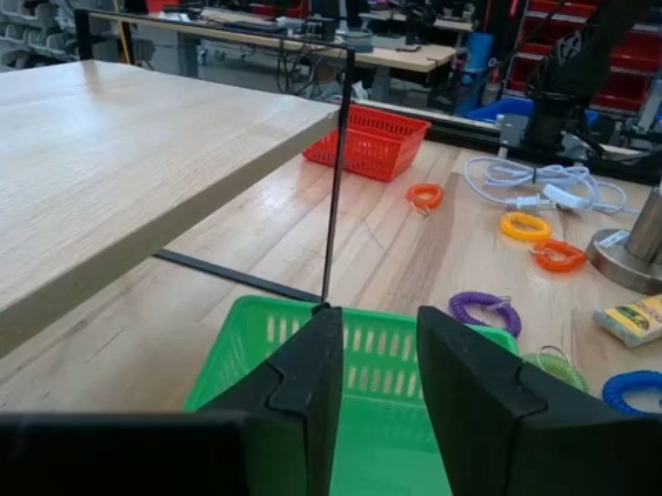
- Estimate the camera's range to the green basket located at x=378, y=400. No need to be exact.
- 0.27m.
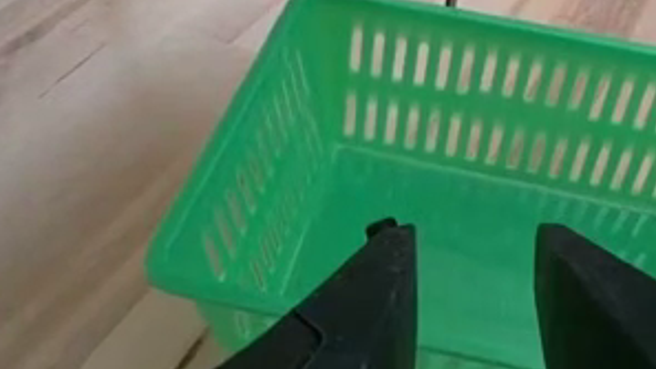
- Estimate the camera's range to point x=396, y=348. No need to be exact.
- 0.08m.
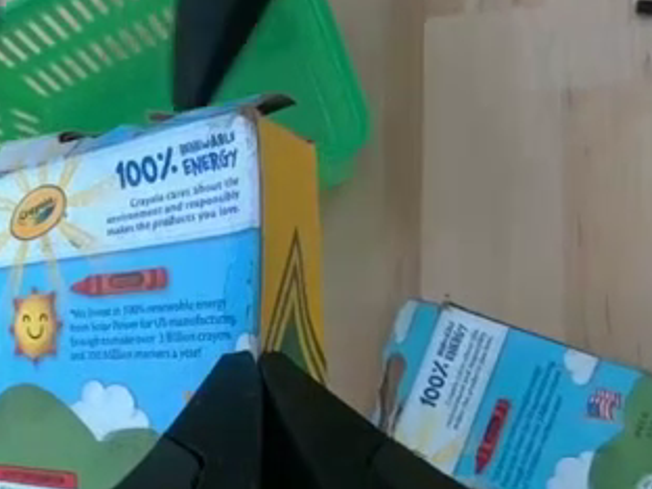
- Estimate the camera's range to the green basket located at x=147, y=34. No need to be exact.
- 0.29m.
